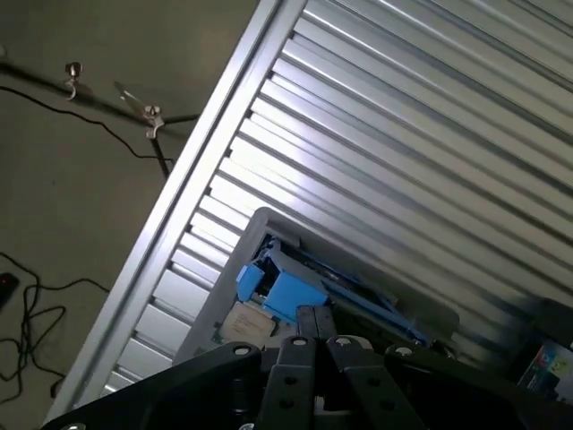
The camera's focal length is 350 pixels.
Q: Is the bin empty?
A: No, there are blue and dark parts inside it.
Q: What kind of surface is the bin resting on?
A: It is resting on a shiny, silver metal surface with parallel ridges or slats.
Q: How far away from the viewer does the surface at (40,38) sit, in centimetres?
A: 121.0 cm
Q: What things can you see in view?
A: I can see a grey bin holding blue and dark parts, a ridged metal surface, black cables on the floor, a dark stand with clamps, and my black gripper.
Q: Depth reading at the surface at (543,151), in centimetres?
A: 31.6 cm
